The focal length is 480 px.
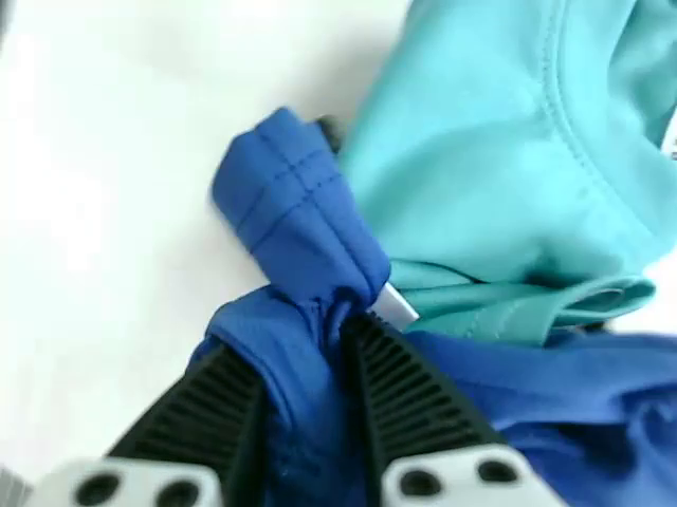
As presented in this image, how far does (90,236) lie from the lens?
0.974 ft

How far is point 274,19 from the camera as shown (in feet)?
0.87

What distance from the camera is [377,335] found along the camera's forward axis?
0.12 m

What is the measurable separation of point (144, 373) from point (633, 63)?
30.4cm

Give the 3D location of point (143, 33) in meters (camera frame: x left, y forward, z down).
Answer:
(0.115, 0.283, -0.130)

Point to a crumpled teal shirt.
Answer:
(508, 158)

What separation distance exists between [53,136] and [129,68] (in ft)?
0.22

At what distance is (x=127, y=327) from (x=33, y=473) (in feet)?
0.42

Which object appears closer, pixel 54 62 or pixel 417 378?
pixel 417 378

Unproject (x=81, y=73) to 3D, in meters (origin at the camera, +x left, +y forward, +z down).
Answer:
(0.157, 0.293, -0.110)

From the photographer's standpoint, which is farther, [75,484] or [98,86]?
[98,86]

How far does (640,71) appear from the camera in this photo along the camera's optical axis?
0.21 meters

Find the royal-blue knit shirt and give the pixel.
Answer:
(291,201)

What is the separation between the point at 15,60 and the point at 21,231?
0.358 feet

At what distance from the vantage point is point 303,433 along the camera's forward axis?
107 mm

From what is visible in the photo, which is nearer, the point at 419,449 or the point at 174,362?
the point at 419,449

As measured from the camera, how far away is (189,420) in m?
0.09

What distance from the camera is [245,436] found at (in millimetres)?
88

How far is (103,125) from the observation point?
11.48 inches
